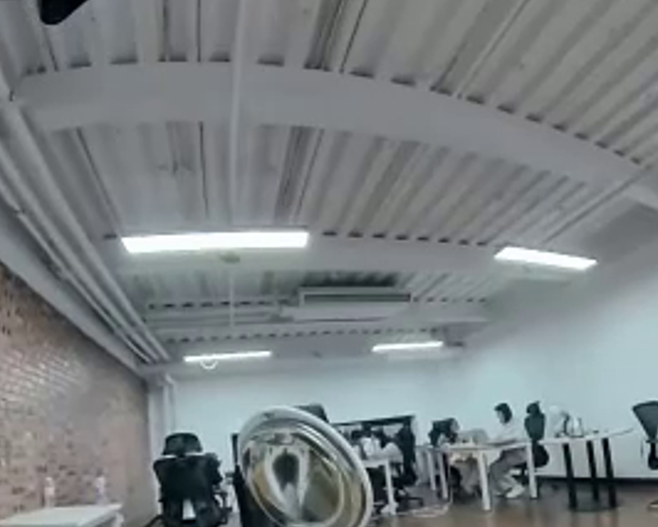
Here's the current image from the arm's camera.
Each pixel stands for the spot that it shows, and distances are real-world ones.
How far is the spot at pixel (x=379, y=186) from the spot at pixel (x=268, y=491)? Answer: Roughly 281 cm.
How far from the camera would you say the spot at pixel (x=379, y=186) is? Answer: Roughly 293 cm.
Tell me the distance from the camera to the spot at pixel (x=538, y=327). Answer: About 421 cm.
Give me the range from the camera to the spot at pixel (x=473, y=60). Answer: Around 200 cm.
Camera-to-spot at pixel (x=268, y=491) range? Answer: Roughly 27 cm from the viewpoint.
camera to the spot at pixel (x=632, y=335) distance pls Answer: I'd estimate 307 cm.
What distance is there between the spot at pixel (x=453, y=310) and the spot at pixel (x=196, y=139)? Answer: Around 375 cm, point to point.
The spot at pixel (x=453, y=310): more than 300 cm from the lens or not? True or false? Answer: true
